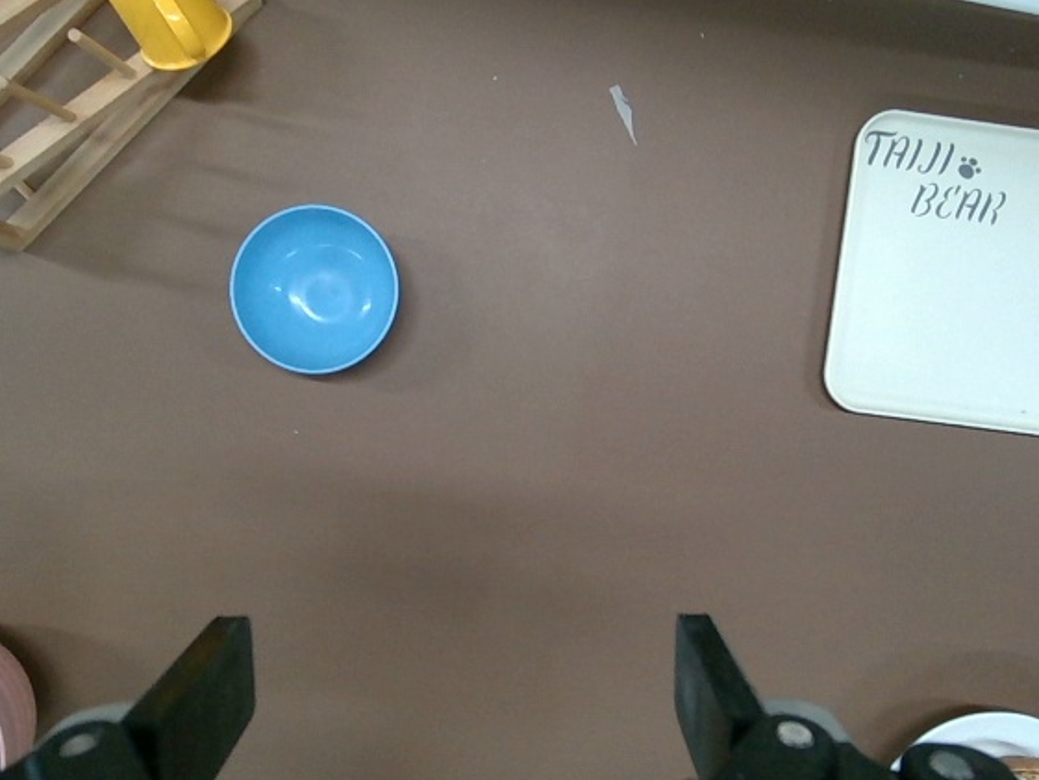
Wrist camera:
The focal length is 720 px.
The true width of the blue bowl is 133 millimeters.
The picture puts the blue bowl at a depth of 607 millimeters.
